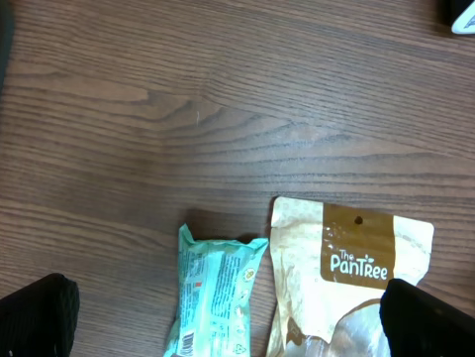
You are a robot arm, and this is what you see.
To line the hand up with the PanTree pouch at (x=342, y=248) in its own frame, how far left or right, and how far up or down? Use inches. right by 3.9; down by 4.0
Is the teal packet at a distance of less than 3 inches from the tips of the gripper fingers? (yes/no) no
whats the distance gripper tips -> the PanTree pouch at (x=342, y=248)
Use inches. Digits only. 8.1
